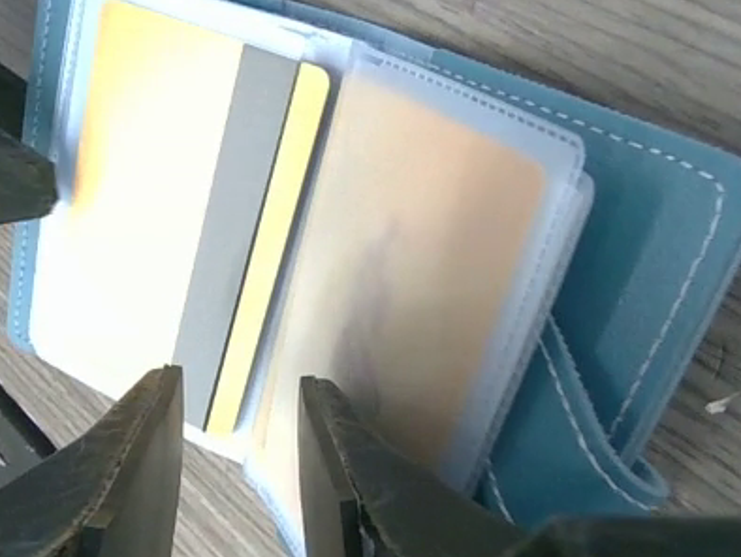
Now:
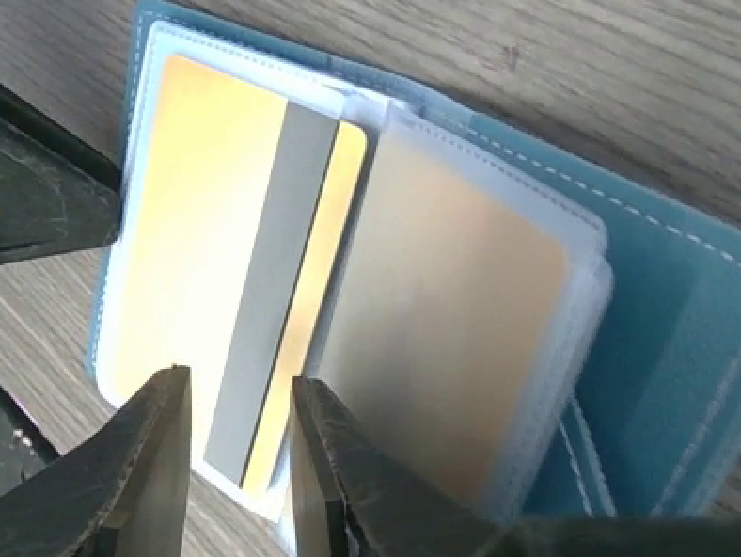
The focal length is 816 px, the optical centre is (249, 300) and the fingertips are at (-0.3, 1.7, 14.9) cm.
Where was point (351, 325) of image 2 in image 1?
[319, 262]
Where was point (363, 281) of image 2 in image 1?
[326, 214]
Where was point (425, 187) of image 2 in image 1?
[394, 122]
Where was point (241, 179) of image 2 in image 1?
[193, 126]
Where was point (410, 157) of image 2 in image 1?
[378, 94]
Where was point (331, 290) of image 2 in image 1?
[296, 230]
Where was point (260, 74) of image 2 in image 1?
[211, 18]
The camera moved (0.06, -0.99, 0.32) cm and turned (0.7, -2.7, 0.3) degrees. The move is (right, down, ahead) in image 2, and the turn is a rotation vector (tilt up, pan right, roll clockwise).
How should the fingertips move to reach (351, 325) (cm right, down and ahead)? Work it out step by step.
In image 1: (319, 262)
Lens distortion: small
With the camera's turn undone = (319, 262) rotated by (-0.7, 2.7, -0.3) degrees = (358, 271)
Parallax in y = 271 - 325 = -54 px
Pixels from centre = 271 - 300 = -29 px
Depth = (focal length × move down - pixels from centre × move ahead) / parallax = (816 × (-0.99) - (-29) × 0.32) / (-54) = (-807.84 - (-9.28)) / (-54) = -798.56 / (-54) = 14.8 cm
Right of the camera = (x - centre x) × depth / focal length = (351 - 249) × 14.8 / 816 = 1.9 cm
Down from the camera = (y - centre y) × depth / focal length = (325 - 300) × 14.8 / 816 = 0.5 cm
Offset = (right, down, depth) - fingertips = (1.9, 0.5, 14.8) - (-0.3, 1.7, 14.9) = (2.2, -1.2, -0.1) cm
Is that point where the fingertips would close? maybe
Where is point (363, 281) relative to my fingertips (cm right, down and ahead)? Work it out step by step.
In image 1: (326, 214)
Lens distortion: small
With the camera's turn undone = (326, 214) rotated by (-0.7, 2.7, -0.3) degrees = (364, 223)
Parallax in y = 223 - 281 = -58 px
Pixels from centre = 223 - 300 = -77 px
Depth = (focal length × move down - pixels from centre × move ahead) / parallax = (816 × (-0.99) - (-77) × 0.32) / (-58) = (-807.84 - (-24.64)) / (-58) = -783.2 / (-58) = 13.5 cm
Right of the camera = (x - centre x) × depth / focal length = (363 - 249) × 13.5 / 816 = 1.9 cm
Down from the camera = (y - centre y) × depth / focal length = (281 - 300) × 13.5 / 816 = -0.3 cm
Offset = (right, down, depth) - fingertips = (1.9, -0.3, 13.5) - (-0.3, 1.7, 14.9) = (2.2, -2.0, -1.4) cm
Is that point where the fingertips would close? no
